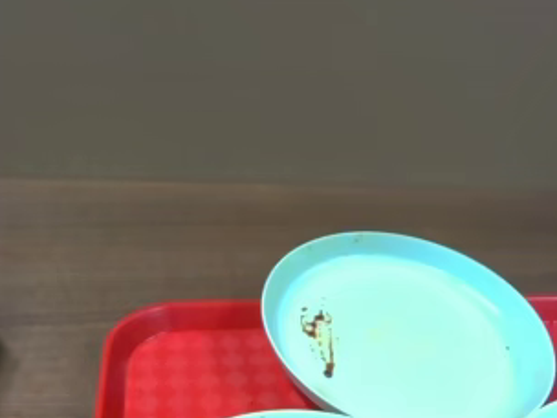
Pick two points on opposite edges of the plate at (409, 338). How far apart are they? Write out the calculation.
True size ≈ 18.1 cm
Edges: (267, 285), (550, 386)
Size in the image = sqrt((550 - 267)^2 + (386 - 285)^2) = 300 px
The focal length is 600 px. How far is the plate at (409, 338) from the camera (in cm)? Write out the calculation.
Depth = focal length * true size / size in the image = 600 * 18.1 / 300 = 36.2 cm
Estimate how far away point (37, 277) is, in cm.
44.4
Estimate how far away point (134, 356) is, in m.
0.37
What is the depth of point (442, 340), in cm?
39.7
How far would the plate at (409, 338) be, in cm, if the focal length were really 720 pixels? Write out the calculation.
Depth = focal length * true size / size in the image = 720 * 18.1 / 300 = 43.4 cm
